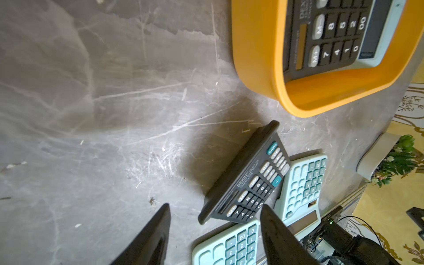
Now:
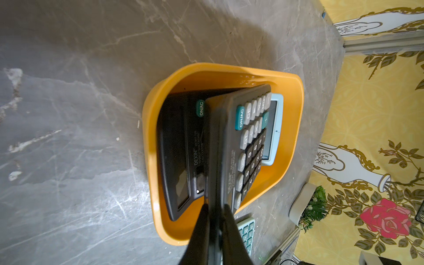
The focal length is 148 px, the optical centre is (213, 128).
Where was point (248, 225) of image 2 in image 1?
[320, 159]
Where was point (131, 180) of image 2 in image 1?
[213, 52]
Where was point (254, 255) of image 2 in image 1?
[316, 202]
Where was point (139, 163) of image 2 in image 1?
[221, 29]
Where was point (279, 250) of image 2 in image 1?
[339, 206]
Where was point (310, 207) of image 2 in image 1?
[390, 159]
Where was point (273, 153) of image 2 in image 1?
[384, 46]
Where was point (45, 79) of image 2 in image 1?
out of view
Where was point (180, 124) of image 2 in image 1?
out of view
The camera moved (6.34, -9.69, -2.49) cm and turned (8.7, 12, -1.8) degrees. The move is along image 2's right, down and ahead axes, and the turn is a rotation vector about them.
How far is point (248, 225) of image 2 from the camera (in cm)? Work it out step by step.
Same point in image 1: (320, 159)
Lens distortion: small, but non-square pixels can throw off triangulation
Estimated depth ≈ 33.8 cm
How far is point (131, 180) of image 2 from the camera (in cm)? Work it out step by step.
Same point in image 1: (213, 52)
Lens distortion: small, but non-square pixels can throw off triangulation
Estimated depth ≈ 16.4 cm
